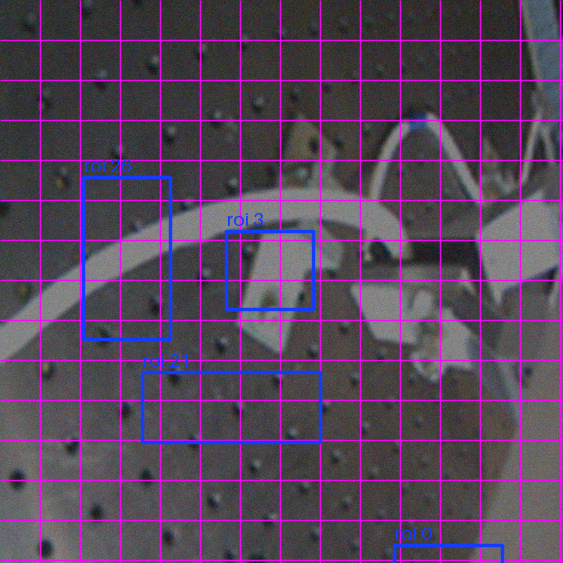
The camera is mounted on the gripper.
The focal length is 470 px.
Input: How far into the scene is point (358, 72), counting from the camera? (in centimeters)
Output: About 25.9 cm from the camera.
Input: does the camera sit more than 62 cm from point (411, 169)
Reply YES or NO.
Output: NO.
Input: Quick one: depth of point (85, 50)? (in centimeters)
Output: 16.6 cm, roughly.
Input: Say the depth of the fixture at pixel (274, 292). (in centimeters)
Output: Estimated at 21.8 cm.
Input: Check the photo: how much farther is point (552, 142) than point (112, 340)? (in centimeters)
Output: 27.8 cm farther.
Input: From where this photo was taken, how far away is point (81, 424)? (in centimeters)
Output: Around 16.6 cm.
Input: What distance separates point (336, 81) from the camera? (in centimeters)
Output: Maybe 24.8 cm.
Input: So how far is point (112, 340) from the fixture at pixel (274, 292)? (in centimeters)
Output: Around 7.8 cm, point to point.
